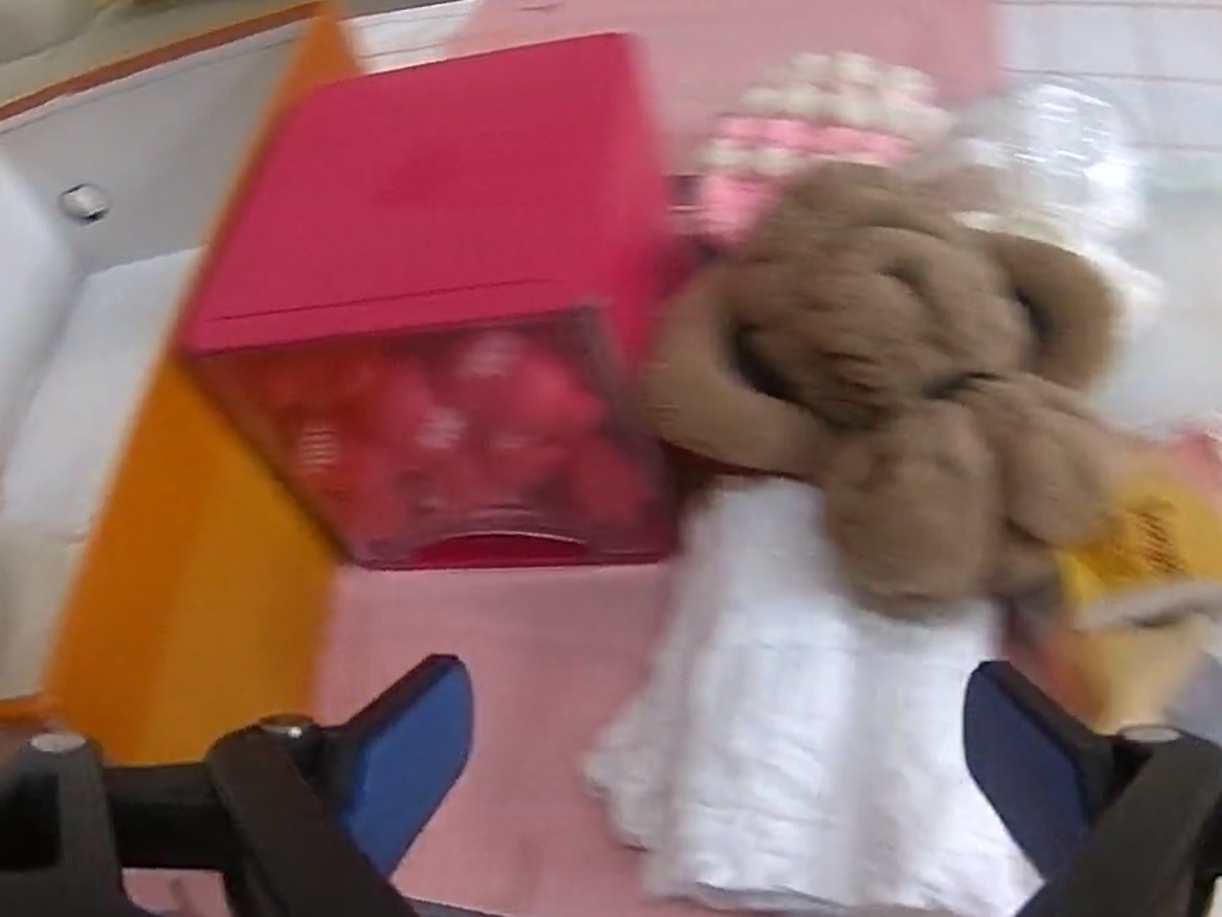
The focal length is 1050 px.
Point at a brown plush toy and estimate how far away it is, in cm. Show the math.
Position in the image: (906, 383)
Endpoints: (740, 236), (1087, 530)
Size in the image = sqrt((1087 - 740)^2 + (530 - 236)^2) = 455 px
Physical size ≈ 12.1 cm
Distance = focal length * physical size / size in the image = 1050 * 12.1 / 455 = 27.9 cm
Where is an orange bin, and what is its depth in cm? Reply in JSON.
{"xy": [208, 538], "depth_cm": 26.3}
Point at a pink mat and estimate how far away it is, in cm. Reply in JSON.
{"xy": [487, 635], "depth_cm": 31.7}
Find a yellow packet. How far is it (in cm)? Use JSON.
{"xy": [1150, 565], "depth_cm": 25.2}
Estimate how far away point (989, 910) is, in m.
0.206
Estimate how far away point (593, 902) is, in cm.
26.2
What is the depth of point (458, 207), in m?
0.260
